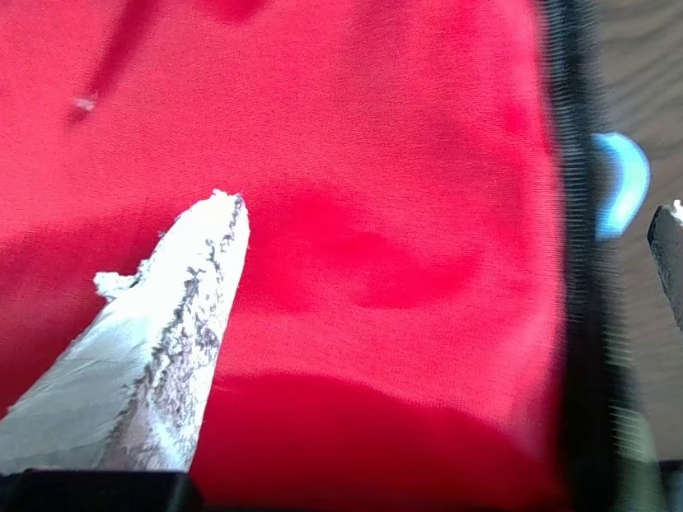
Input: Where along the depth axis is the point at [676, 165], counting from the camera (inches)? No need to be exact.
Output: 8 in
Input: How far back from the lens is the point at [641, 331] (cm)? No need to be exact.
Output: 30 cm
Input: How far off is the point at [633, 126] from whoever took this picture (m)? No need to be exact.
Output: 0.20 m
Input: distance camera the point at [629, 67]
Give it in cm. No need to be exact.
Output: 18 cm
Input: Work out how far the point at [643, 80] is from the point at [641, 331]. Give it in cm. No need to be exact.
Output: 17 cm
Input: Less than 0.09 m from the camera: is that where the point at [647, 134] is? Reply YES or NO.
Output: NO
